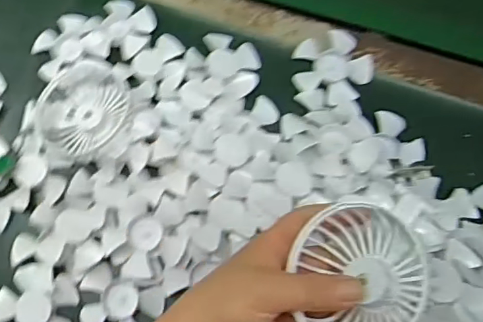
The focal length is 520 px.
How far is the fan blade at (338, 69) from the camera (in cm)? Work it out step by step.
Edge pixels: (293, 76), (373, 75)
Real size ≈ 7.5 cm
Apparent size = √((373 − 293)² + (76 − 75)²) = 80 px
Distance from the camera = focal length × real size / apparent size = 520 × 7.5 / 80 = 48.8 cm
